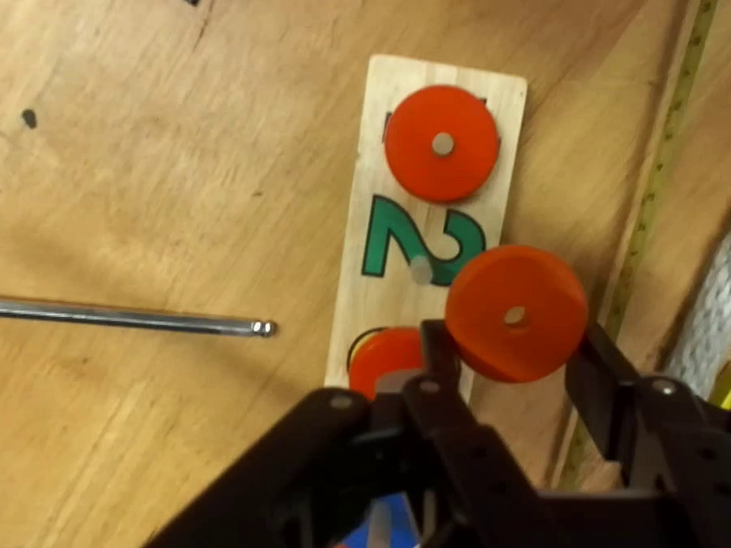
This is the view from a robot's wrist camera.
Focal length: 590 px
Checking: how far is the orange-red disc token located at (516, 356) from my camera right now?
15.6cm

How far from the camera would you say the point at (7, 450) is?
23.8cm

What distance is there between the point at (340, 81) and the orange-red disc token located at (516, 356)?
11.3cm

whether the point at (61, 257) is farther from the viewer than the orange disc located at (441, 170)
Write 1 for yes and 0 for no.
1

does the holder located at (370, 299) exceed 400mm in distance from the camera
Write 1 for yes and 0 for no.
0

